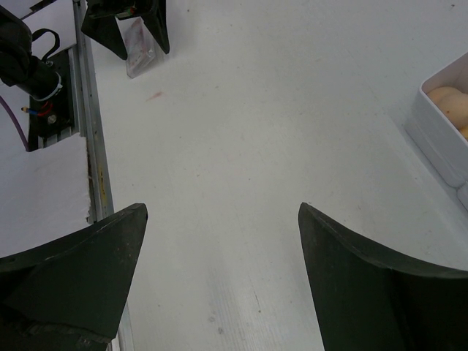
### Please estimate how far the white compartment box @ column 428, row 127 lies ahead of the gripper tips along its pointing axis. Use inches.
5.4

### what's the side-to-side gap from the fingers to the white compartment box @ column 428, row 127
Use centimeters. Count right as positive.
19.8

